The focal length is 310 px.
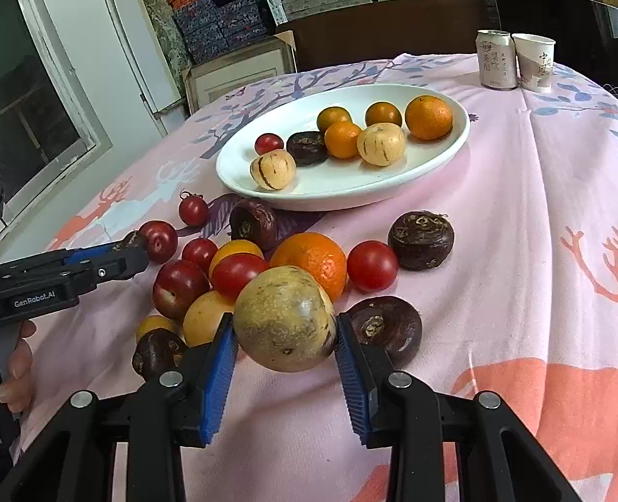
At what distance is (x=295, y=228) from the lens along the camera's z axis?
0.24 metres

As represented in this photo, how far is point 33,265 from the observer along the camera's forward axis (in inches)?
6.77

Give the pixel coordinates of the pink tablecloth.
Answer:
(535,253)

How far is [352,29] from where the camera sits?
3.289 ft

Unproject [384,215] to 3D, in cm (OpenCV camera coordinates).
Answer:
(5.7, -2.6, 22.4)

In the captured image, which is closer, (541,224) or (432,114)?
(541,224)

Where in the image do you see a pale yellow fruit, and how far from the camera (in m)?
[283, 319], 0.098 m

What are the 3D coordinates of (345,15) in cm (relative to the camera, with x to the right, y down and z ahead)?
(16.8, -94.7, 97.3)

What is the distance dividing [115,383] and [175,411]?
15.3 centimetres

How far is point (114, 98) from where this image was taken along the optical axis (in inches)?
43.76

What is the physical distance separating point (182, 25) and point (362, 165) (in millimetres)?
1696

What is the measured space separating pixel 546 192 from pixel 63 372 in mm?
416

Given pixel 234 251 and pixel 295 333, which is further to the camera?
pixel 234 251

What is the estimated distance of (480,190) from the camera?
0.21 m

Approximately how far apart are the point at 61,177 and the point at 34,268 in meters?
1.21

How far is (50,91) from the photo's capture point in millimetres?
891

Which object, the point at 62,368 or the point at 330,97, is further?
the point at 330,97

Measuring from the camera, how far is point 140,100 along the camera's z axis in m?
1.24

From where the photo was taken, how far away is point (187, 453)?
0.407ft
